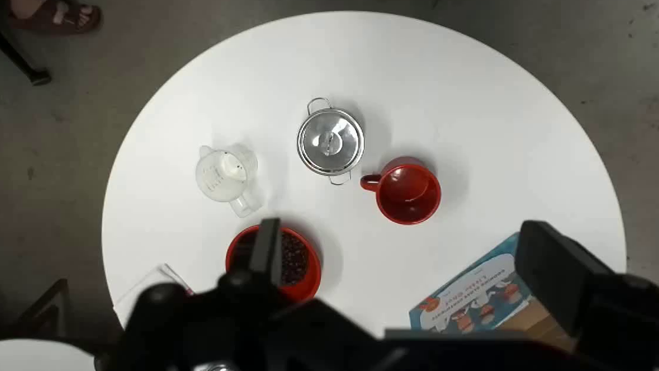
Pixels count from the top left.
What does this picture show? It shows a round white table seen from above, with a few kitchen items on it and dark gripper parts along the bottom edge.
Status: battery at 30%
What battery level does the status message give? The battery is at 30%.
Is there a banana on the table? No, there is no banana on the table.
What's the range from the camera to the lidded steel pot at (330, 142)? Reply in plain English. 63.6 cm, roughly.
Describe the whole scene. A white table stands on a grey floor, holding a small lidded metal pot, a clear measuring cup, a red mug, a red bowl of dark bits and a box with a blue printed front. Black gripper parts cover some of the lower part of the view. Part of someone's foot in a sandal can be seen at the top left.
